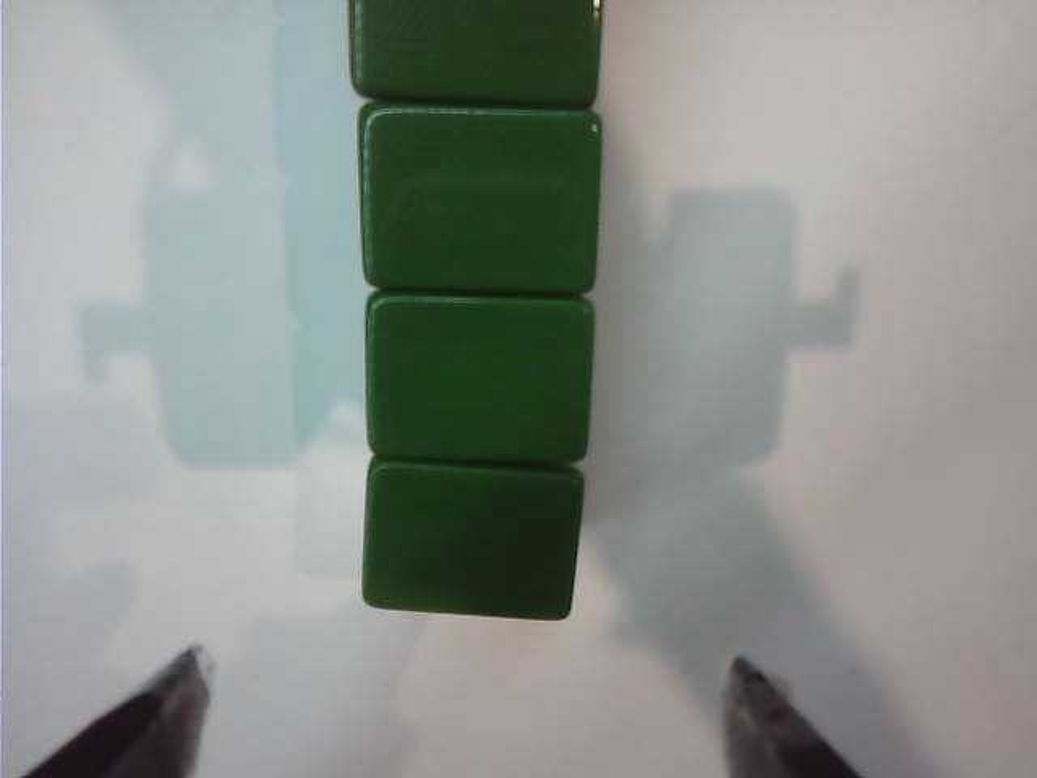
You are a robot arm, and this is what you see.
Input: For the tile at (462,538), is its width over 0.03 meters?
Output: Yes.
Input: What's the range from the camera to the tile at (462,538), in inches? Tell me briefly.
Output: From the lens, the tile at (462,538) is about 5.9 inches away.
